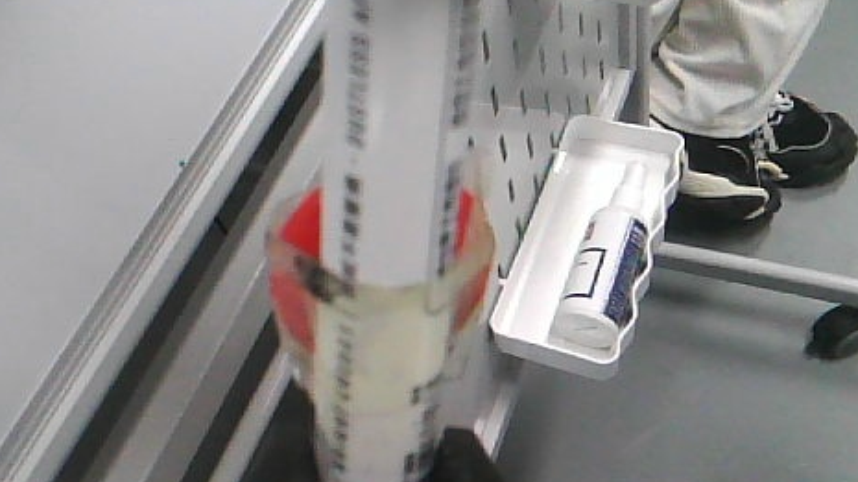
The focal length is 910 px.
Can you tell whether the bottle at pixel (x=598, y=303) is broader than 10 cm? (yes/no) no
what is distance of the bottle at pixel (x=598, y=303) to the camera Roughly 57.7 cm.
